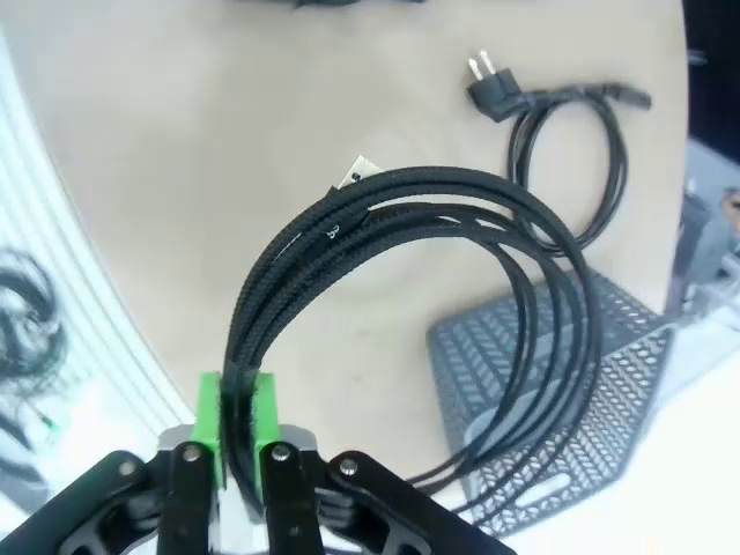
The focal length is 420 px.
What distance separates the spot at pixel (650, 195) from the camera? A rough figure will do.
around 366 millimeters

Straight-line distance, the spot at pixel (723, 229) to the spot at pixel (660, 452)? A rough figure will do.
around 915 millimeters

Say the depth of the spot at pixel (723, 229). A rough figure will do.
around 1124 millimeters

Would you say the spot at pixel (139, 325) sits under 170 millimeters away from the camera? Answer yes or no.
no

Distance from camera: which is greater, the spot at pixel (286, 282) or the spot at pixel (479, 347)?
the spot at pixel (479, 347)

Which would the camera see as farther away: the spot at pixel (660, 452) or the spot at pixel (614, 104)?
the spot at pixel (660, 452)

